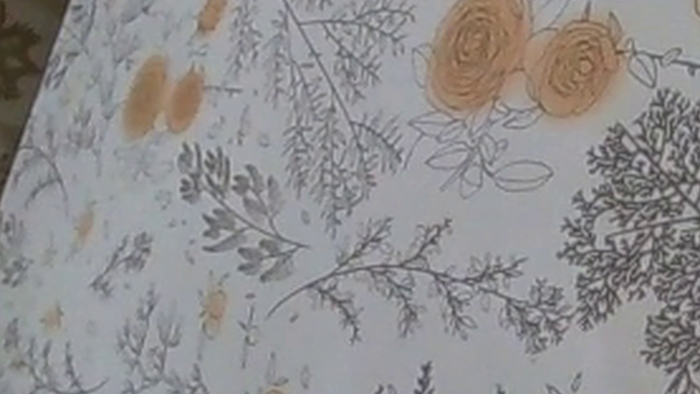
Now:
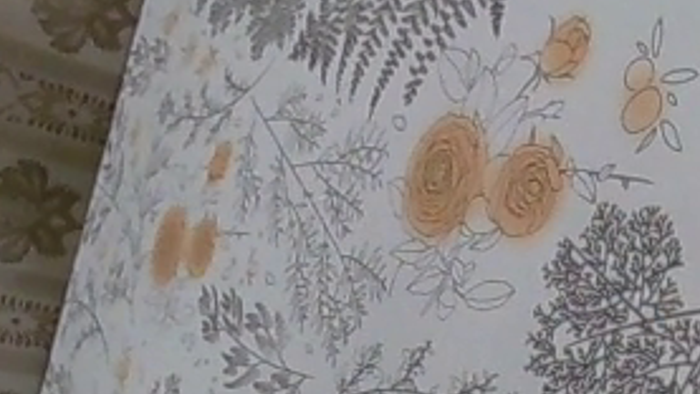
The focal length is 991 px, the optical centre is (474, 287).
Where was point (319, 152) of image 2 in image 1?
[332, 10]
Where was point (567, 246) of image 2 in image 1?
[618, 131]
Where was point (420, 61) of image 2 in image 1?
out of view
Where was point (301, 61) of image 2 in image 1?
out of view
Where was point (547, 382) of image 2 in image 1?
[582, 272]
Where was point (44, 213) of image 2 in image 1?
out of view
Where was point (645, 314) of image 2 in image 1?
out of view
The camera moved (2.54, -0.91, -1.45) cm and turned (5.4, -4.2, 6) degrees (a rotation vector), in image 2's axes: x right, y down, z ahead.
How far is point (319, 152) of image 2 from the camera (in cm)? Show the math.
Match in image 1: (332, 10)
Lens distortion: small
Corrected for the turn = (332, 10) rotated by (-5.4, 4.2, -6) degrees = (385, 122)
Parallax in x = 385 - 319 = 66 px
Pixels from centre = 385 - 474 = -89 px
Depth = (focal length * move right - pixels from centre * move ahead) / parallax = (991 * 2.54 - (-89) * (-1.45)) / 66 = (2517.14 - 129.05) / 66 = 2388.09 / 66 = 36.2 cm
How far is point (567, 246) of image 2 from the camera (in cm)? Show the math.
Match in image 1: (618, 131)
Lens distortion: small
Corrected for the turn = (618, 131) rotated by (-5.4, 4.2, -6) degrees = (679, 206)
Parallax in x = 679 - 567 = 112 px
Pixels from centre = 679 - 474 = 205 px
Depth = (focal length * move right - pixels from centre * move ahead) / parallax = (991 * 2.54 - 205 * (-1.45)) / 112 = (2517.14 - (-297.25)) / 112 = 2814.39 / 112 = 25.1 cm
